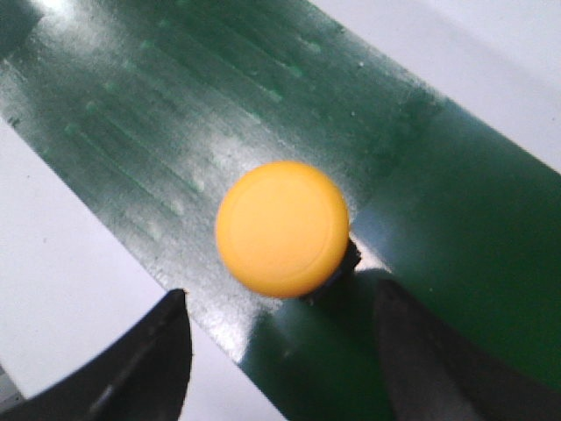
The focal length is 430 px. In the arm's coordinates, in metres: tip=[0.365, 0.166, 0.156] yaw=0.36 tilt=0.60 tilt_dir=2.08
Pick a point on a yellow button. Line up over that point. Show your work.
Yellow button: pixel (283, 217)
Spot straight below the gripper: (305, 313)
Gap right in the image ≈ -0.001 m
Gap up in the image ≈ 0.028 m
Image right, in the arm's axes = (cos(yaw), sin(yaw)) = (cos(0.36), sin(0.36)) = (0.936, 0.352)
Image up, in the arm's axes = (-sin(yaw), cos(yaw)) = (-0.352, 0.936)
Move = gap right · image right + gap up · image up = -0.001 · (0.936, 0.352) + 0.028 · (-0.352, 0.936) = (-0.011, 0.026) m
Goal = tip + move = (0.365, 0.166) + (-0.011, 0.026) = (0.354, 0.192) m
Length of the move = √((-0.011)² + 0.026²) = 0.028 m
Lined up before moving (within 0.02 m)? 0.028 ≥ 0.02, so no
